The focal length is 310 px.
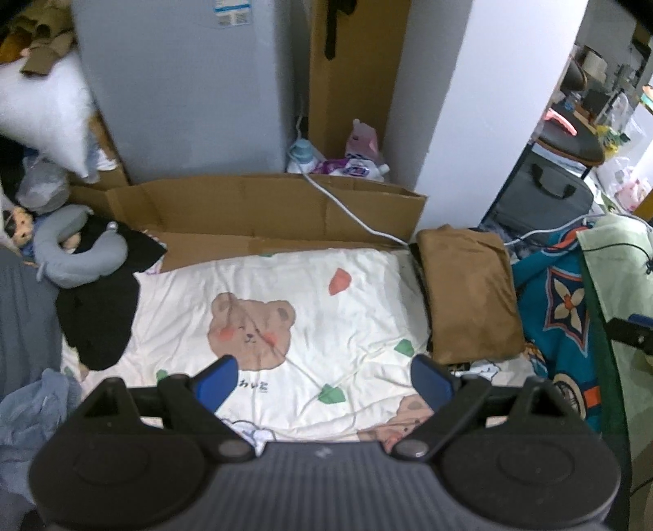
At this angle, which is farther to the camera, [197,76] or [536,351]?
[536,351]

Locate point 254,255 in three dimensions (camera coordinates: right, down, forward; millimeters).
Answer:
(-191, -86, 782)

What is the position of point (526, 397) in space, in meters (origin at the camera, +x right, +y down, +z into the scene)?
(0.062, 0.034, 0.072)

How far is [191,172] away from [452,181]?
0.666m

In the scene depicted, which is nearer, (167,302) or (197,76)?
(197,76)

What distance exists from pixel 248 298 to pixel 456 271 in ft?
1.643

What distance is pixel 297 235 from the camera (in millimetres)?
811

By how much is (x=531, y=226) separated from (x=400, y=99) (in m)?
0.629

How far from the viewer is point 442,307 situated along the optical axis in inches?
24.42

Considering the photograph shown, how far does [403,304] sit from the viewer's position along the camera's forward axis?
726 mm

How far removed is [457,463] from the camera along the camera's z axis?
50 mm

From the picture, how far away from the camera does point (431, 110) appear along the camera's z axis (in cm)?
50.6

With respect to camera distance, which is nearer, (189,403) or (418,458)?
(418,458)

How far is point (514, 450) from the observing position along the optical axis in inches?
1.95

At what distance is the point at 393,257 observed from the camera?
2.574 ft

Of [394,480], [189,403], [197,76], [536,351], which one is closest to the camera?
[394,480]

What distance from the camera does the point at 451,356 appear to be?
601mm

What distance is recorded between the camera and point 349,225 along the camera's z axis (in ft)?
2.449

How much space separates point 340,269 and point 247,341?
0.293 meters

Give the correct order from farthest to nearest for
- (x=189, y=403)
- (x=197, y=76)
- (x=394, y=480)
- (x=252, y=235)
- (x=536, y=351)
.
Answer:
(x=252, y=235)
(x=536, y=351)
(x=197, y=76)
(x=189, y=403)
(x=394, y=480)

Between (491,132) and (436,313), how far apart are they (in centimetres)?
41.2

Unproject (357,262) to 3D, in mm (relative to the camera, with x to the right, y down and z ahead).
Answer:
(83, -65, 775)

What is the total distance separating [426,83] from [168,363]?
0.859 meters
